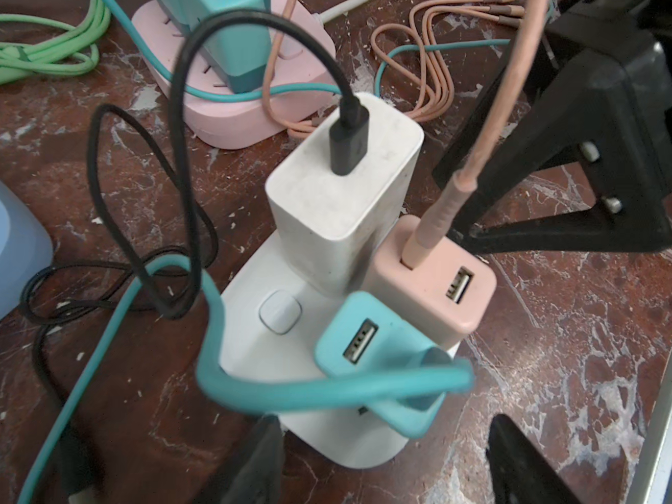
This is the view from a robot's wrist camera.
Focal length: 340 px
Looking at the red-brown marble tabletop located at (561, 358) and the white socket located at (246, 329), what sits nearer the lens is the white socket.
The distance from the camera to the teal plug located at (394, 334) is 11 centimetres.
The white socket located at (246, 329) lies at a distance from pixel (13, 267) of about 10 centimetres.
The white plug located at (339, 209) appears at a camera distance of 11 centimetres.
The estimated distance from the pale pink plug located at (428, 283) to the pink socket located at (237, 120) is 14 centimetres.
The range from the camera to the pink socket located at (237, 120) is 19 centimetres.
Depth-wise, of the pale pink plug located at (428, 283) and pixel (13, 267), the nearer is the pale pink plug located at (428, 283).
